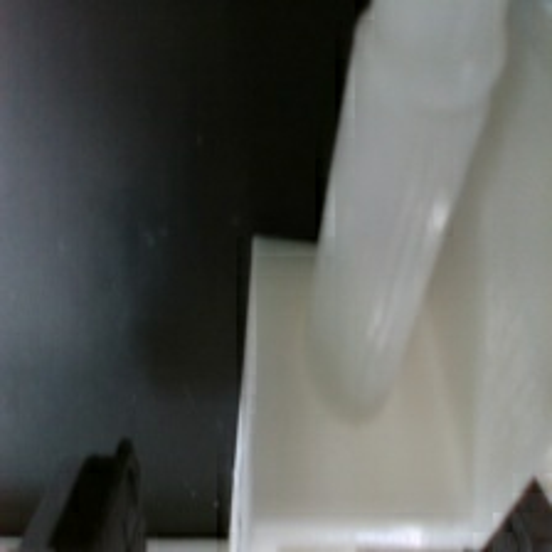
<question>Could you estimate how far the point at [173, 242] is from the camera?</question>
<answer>72 mm</answer>
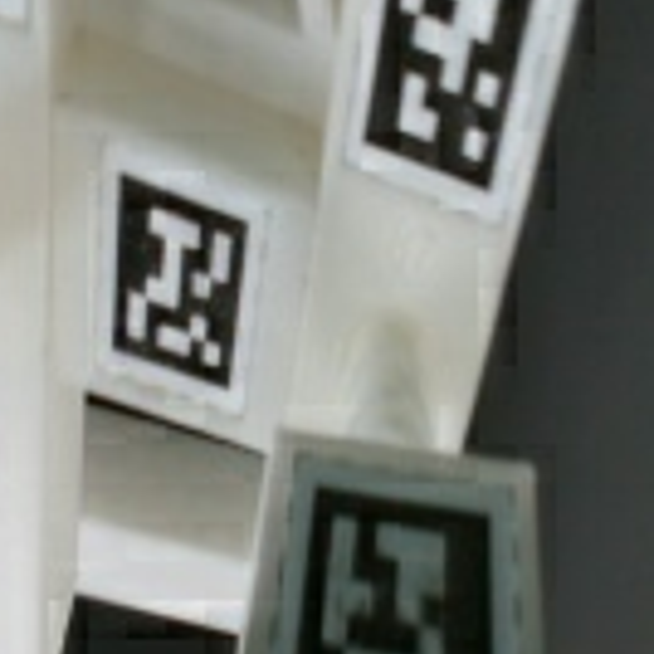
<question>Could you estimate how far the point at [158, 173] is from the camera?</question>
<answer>117 mm</answer>
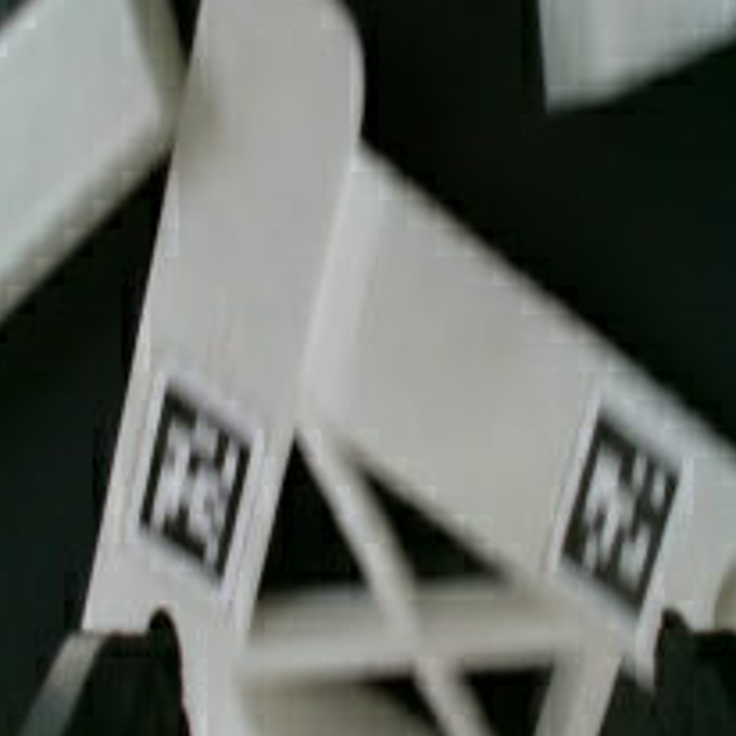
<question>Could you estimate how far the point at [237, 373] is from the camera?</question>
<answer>129 mm</answer>
